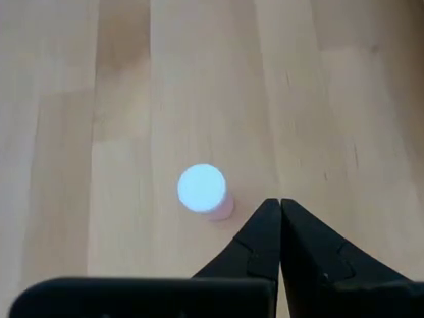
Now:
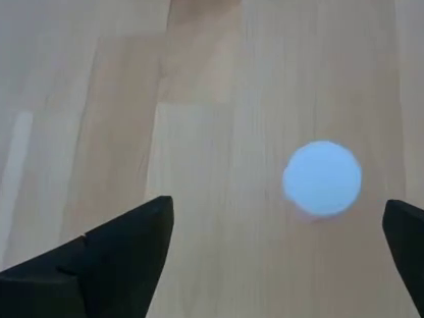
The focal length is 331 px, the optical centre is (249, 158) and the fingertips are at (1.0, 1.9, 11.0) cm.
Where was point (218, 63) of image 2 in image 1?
[137, 107]
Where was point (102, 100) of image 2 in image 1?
[48, 147]
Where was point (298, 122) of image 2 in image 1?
[197, 144]
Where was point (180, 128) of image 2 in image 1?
[112, 161]
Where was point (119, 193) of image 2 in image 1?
[69, 222]
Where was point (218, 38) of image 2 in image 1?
[135, 87]
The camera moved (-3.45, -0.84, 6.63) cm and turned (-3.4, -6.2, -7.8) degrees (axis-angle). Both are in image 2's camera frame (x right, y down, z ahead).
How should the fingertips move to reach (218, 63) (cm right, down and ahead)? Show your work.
In image 1: (137, 107)
Lens distortion: small
Corrected for the turn = (137, 107) rotated by (3.4, 6.2, 7.8) degrees = (184, 76)
Disparity in x = 184 - 218 = -34 px
Pixels from centre = 184 - 249 = -65 px
Depth = (focal length · move right - pixels from centre · move ahead) / disparity = (331 · (-3.45) - (-65) · 6.63) / (-34) = (-1141.95 - (-430.95)) / (-34) = -711 / (-34) = 20.9 cm
Right of the camera = (x - centre x) · depth / focal length = (218 - 249) · 20.9 / 331 = -2.0 cm
Down from the camera = (y - centre y) · depth / focal length = (63 - 158) · 20.9 / 331 = -6.0 cm
From the fingertips = (right, down, depth) - fingertips = (-2.0, -6.0, 20.9) - (1.0, 1.9, 11.0) = (-3.0, -7.9, 9.9) cm
Between the fingers? no
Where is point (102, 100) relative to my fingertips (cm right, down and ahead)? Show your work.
In image 1: (48, 147)
Lens distortion: small
Corrected for the turn = (48, 147) rotated by (3.4, 6.2, 7.8) degrees = (97, 105)
Disparity in x = 97 - 102 = -5 px, too small to triangulate
Depth by eye ≈ 20.4 cm
Right of the camera = (x - centre x) · depth / focal length = (102 - 249) · 20.4 / 331 = -9.1 cm
Down from the camera = (y - centre y) · depth / focal length = (100 - 158) · 20.4 / 331 = -3.6 cm
From the fingertips = (right, down, depth) - fingertips = (-9.1, -3.6, 20.4) - (1.0, 1.9, 11.0) = (-10.1, -5.5, 9.4) cm
Between the fingers? no
